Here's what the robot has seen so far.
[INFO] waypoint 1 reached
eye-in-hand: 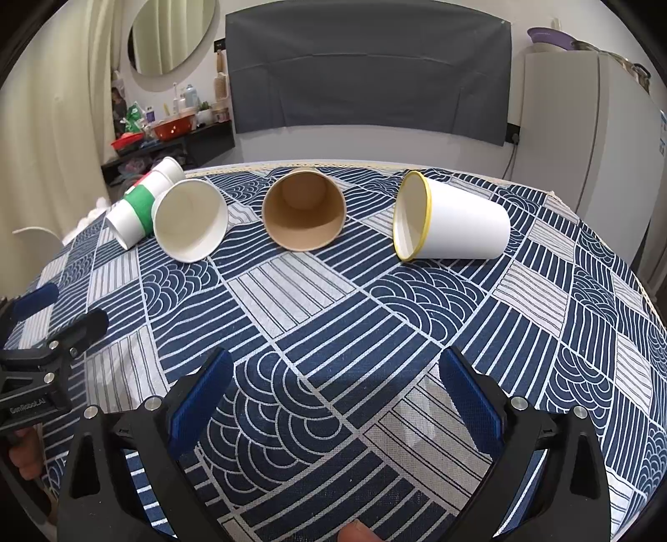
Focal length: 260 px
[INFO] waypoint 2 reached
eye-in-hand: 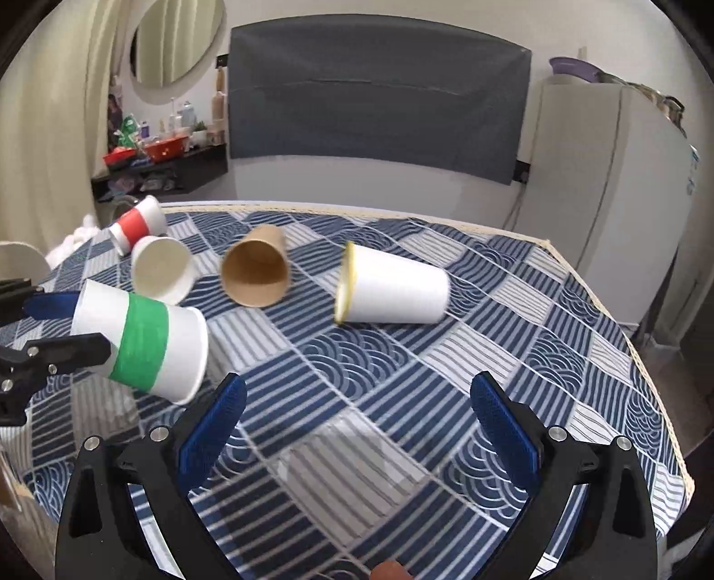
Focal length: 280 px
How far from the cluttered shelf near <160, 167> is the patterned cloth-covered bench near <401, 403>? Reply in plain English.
The cluttered shelf near <160, 167> lies at a distance from the patterned cloth-covered bench near <401, 403> of about 103cm.
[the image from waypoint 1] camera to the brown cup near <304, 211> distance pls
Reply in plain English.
The brown cup near <304, 211> has a depth from the camera of 26cm.
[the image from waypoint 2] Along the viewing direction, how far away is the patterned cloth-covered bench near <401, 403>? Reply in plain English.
The picture puts the patterned cloth-covered bench near <401, 403> at a depth of 19cm.
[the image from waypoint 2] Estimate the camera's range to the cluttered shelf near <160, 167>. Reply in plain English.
The cluttered shelf near <160, 167> has a depth from the camera of 72cm.
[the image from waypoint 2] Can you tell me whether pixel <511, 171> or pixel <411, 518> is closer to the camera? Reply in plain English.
For pixel <511, 171> versus pixel <411, 518>, closer to the camera is pixel <411, 518>.
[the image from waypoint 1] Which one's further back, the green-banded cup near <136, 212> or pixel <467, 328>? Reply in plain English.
Of the green-banded cup near <136, 212> and pixel <467, 328>, the one with the larger depth is the green-banded cup near <136, 212>.
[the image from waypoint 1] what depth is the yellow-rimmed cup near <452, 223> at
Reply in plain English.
The camera is separated from the yellow-rimmed cup near <452, 223> by 17cm.
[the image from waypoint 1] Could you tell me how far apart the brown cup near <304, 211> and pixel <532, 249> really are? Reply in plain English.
The distance from the brown cup near <304, 211> to pixel <532, 249> is 26cm.
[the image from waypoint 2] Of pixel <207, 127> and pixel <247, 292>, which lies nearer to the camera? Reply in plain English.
In the depth comparison of pixel <207, 127> and pixel <247, 292>, the closer one is pixel <247, 292>.
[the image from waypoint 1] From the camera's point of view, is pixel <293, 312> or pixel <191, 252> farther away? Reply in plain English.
Of the two, pixel <191, 252> and pixel <293, 312>, the farther is pixel <191, 252>.
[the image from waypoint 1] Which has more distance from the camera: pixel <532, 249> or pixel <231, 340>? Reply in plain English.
Of pixel <231, 340> and pixel <532, 249>, the one farther from the camera is pixel <532, 249>.
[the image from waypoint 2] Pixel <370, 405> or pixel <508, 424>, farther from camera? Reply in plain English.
Of pixel <370, 405> and pixel <508, 424>, the more remote from the camera is pixel <370, 405>.
